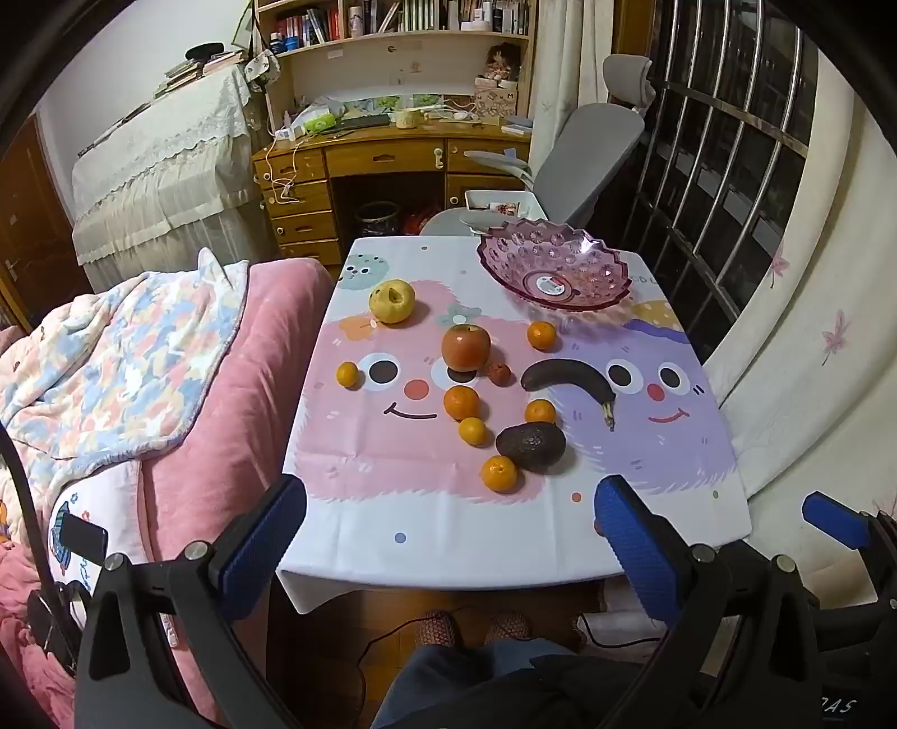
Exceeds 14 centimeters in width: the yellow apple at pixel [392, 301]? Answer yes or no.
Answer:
No.
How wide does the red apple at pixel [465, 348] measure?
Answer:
6.4 centimeters.
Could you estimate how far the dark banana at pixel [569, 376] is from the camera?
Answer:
46.4 centimeters.
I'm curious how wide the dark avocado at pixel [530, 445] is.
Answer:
5.8 centimeters.
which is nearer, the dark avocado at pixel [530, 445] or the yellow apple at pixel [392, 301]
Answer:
The dark avocado.
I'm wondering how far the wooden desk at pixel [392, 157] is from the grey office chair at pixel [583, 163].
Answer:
76.9 centimeters.
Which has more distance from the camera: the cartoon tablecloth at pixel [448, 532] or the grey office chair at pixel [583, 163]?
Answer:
The grey office chair.
